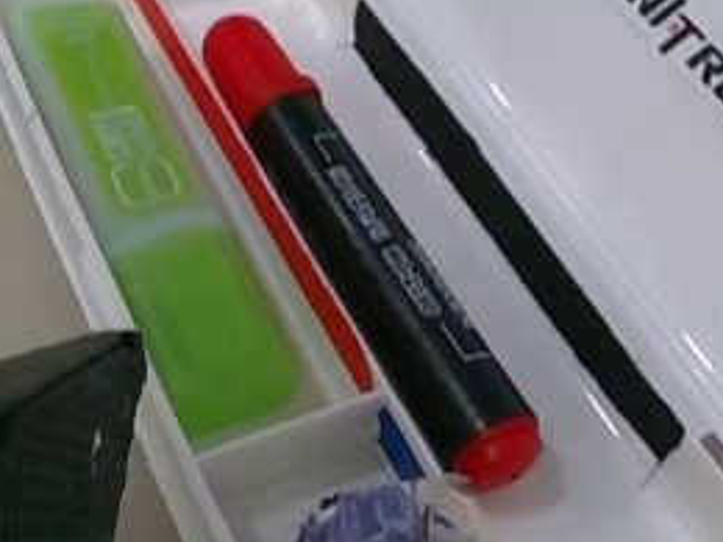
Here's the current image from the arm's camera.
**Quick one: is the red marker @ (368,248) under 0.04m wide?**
yes

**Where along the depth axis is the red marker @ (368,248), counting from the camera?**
~21.8cm

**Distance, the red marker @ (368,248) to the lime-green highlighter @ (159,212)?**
~4.2cm

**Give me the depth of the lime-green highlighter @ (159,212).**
~21.7cm

